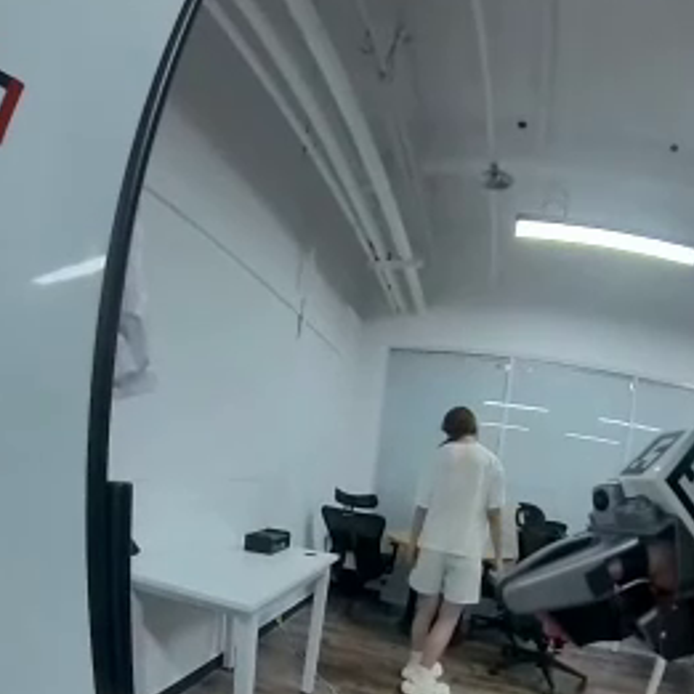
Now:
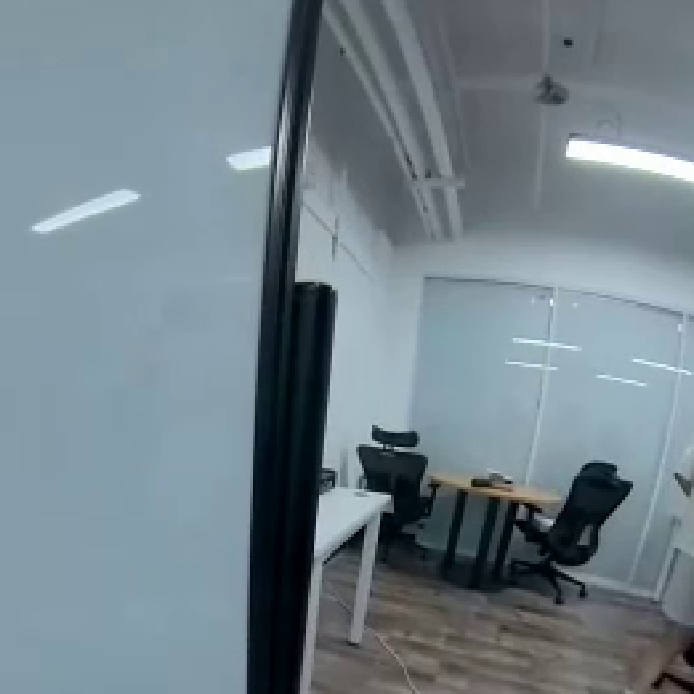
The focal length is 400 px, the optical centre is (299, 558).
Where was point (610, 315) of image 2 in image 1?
[562, 380]
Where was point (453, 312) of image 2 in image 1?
[415, 381]
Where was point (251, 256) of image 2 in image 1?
[75, 483]
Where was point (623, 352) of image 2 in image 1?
[575, 415]
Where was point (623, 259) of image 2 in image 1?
[575, 327]
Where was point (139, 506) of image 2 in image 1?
[22, 596]
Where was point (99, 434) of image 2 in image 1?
[5, 573]
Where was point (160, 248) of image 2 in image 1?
[25, 503]
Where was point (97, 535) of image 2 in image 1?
[5, 606]
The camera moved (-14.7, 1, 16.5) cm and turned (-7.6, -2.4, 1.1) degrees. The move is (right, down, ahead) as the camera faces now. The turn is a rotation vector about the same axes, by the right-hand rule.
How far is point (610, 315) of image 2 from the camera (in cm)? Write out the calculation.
In image 1: (562, 380)
Lens distortion: too large to triangulate
Estimated depth ≈ 253.2 cm
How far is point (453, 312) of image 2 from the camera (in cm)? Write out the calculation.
In image 1: (415, 381)
Lens distortion: too large to triangulate
Estimated depth ≈ 308.7 cm
